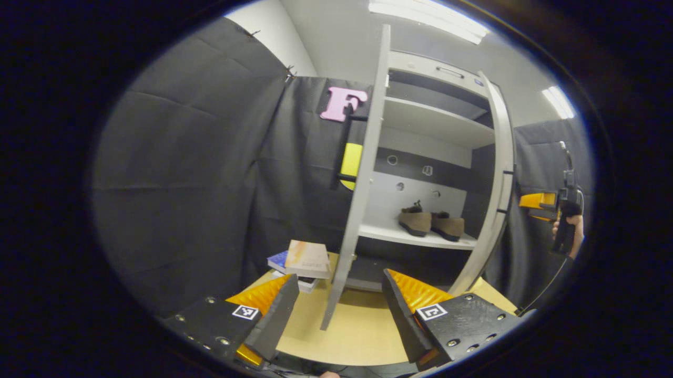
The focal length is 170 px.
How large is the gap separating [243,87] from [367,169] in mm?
982

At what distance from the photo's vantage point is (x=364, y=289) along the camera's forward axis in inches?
18.95

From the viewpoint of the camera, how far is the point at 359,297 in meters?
0.566

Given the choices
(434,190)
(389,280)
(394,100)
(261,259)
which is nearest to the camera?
(389,280)

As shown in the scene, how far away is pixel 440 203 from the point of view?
642mm

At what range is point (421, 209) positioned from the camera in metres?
0.566

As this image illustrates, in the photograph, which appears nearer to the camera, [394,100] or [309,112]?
[394,100]

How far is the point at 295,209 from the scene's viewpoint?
1.032m

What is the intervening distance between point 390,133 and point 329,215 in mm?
645

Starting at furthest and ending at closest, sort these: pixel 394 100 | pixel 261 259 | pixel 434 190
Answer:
pixel 261 259 → pixel 434 190 → pixel 394 100

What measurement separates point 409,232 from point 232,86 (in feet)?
3.692

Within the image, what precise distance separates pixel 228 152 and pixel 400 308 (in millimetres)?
924

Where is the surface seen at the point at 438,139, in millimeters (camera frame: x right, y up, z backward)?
(468, 268, -631)

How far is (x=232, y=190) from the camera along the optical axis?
777 mm

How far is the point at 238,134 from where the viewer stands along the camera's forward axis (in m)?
0.751

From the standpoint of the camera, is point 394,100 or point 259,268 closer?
point 394,100

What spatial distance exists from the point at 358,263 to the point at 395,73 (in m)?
0.853

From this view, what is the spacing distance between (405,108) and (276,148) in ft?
2.668

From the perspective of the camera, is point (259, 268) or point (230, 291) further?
point (259, 268)

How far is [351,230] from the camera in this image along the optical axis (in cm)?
19.9

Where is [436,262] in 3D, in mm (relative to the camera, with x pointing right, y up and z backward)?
(485, -393, -638)

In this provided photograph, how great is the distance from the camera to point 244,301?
81mm

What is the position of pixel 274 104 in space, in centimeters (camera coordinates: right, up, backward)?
(-44.5, 70.6, -99.5)
